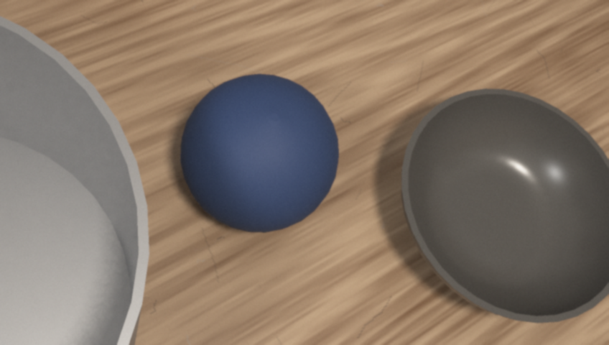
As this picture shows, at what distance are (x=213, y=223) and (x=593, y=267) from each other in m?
0.177

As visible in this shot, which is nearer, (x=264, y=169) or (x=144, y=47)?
(x=264, y=169)

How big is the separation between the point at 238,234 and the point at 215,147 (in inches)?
2.43

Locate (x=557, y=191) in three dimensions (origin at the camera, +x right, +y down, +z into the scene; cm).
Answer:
(12.8, 1.0, 34.3)

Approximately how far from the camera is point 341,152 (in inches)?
13.21

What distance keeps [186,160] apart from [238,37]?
0.331 ft

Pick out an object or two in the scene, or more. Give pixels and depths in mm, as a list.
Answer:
- bowl [510, 205]: 341 mm

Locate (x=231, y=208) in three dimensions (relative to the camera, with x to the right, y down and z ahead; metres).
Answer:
(-0.028, 0.014, 0.265)

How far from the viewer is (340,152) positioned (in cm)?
33.5

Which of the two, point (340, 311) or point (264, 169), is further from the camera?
point (340, 311)

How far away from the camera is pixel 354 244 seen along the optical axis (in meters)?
0.318

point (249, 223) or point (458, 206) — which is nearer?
point (249, 223)

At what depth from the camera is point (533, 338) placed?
0.320 m

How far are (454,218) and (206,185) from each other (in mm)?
131

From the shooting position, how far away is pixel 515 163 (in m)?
0.348

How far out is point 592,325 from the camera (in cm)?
33.0

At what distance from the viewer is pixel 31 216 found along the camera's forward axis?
0.937 ft

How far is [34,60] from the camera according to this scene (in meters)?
0.225
